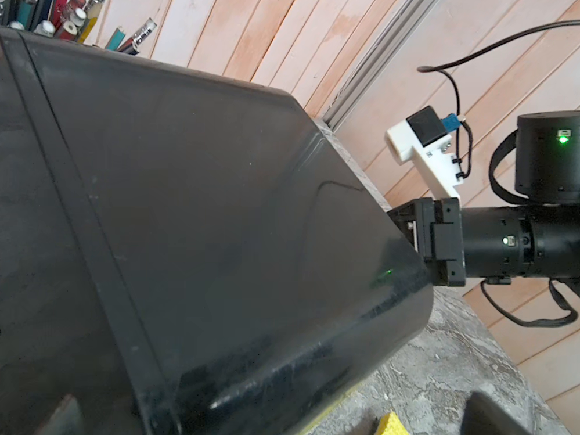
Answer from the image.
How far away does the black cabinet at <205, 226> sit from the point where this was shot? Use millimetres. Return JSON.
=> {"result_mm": 144}
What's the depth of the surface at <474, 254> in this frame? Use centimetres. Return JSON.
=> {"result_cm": 30.4}
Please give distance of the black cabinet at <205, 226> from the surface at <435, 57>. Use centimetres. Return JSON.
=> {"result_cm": 74.5}
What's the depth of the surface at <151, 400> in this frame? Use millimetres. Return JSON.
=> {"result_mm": 96}
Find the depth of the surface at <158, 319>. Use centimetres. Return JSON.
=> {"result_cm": 10.9}
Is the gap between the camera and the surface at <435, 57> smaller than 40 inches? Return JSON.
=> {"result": true}
